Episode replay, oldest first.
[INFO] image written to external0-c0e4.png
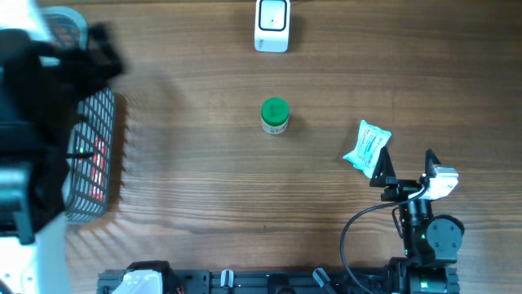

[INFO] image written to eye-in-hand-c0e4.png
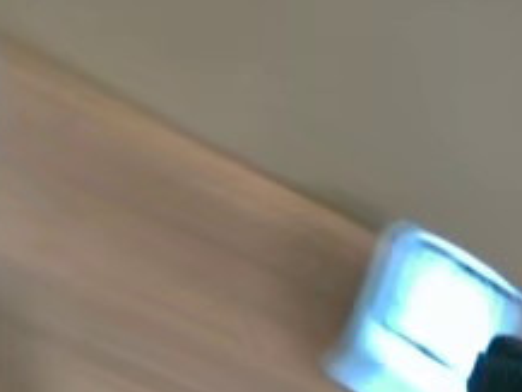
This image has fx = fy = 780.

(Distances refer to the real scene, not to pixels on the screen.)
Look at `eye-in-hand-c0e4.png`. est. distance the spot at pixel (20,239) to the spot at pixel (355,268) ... 30.5 cm.
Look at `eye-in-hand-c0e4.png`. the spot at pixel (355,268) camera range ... 75.0 cm.
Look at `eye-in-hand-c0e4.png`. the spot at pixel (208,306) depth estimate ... 66.1 cm.
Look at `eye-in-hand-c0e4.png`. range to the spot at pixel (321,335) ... 69.6 cm.
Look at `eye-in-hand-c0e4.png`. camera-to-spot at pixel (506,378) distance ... 10.0 cm.
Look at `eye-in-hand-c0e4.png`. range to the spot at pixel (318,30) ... 61.1 cm.
